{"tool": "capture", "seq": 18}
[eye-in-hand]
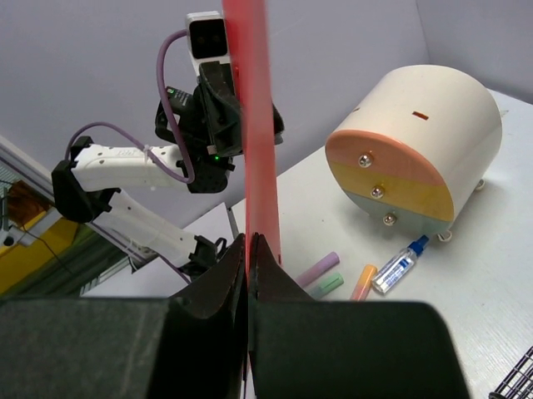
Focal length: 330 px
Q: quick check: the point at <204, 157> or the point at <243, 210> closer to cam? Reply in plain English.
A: The point at <204, 157>, I think.
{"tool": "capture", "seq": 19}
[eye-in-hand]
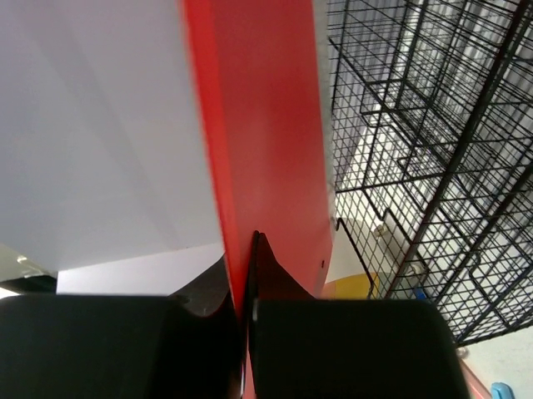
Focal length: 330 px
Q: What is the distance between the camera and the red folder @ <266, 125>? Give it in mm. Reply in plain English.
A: Approximately 154 millimetres.
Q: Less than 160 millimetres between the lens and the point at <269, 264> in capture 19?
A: Yes
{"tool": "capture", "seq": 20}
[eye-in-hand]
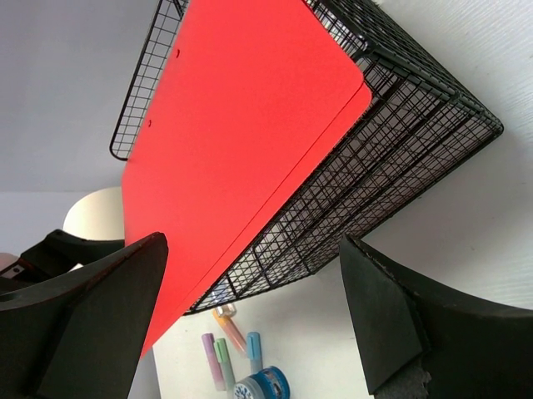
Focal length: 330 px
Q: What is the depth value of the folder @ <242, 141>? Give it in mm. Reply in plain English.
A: Roughly 196 millimetres.
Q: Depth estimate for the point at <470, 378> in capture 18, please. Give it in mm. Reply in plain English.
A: Estimated at 436 millimetres.
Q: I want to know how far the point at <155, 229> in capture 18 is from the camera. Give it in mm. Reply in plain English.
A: Estimated at 630 millimetres.
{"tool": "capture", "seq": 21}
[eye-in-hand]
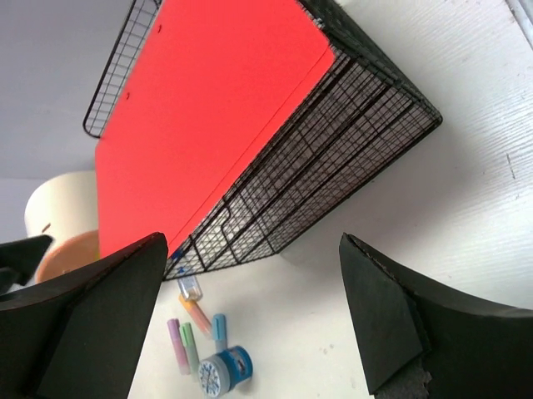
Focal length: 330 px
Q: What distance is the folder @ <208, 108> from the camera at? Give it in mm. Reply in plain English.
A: Estimated at 232 millimetres.
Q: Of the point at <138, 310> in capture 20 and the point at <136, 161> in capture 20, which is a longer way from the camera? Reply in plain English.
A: The point at <136, 161> in capture 20, by depth.
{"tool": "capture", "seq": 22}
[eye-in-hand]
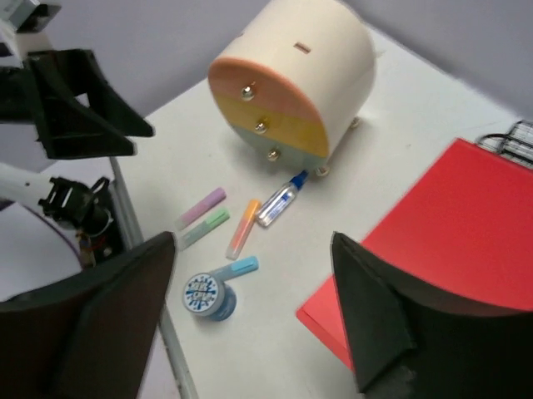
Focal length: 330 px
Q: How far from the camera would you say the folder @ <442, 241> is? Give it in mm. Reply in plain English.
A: The camera is 266 millimetres from the folder @ <442, 241>.
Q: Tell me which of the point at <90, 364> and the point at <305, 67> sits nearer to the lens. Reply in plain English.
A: The nearer one is the point at <90, 364>.
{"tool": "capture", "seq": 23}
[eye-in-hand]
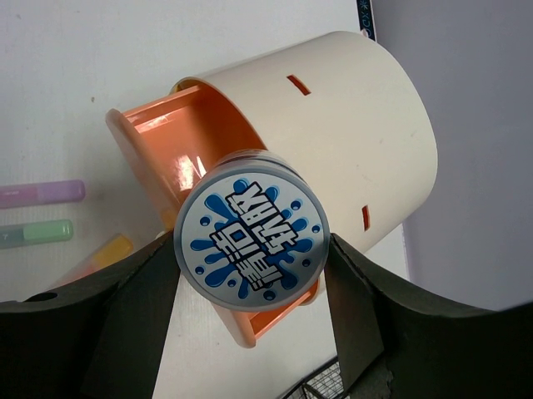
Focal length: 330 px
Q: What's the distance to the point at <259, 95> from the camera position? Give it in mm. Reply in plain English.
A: The camera is 226 millimetres from the point at <259, 95>.
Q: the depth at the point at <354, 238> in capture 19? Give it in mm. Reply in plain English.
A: It's 647 millimetres away.
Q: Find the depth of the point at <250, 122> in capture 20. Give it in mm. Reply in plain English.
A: Maybe 191 millimetres.
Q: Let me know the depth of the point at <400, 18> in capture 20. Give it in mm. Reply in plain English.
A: Looks like 372 millimetres.
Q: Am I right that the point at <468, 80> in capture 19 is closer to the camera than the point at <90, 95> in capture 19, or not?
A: Yes
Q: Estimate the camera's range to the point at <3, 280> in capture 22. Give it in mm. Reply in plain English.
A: That's 728 millimetres.
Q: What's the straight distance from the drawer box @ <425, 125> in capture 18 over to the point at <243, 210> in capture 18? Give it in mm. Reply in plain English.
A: Somewhere around 587 millimetres.
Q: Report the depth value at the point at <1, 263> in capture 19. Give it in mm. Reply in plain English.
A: Close to 963 millimetres.
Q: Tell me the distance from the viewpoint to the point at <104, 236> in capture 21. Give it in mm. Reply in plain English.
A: It's 355 millimetres away.
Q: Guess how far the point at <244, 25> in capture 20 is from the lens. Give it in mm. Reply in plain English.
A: I'd estimate 207 millimetres.
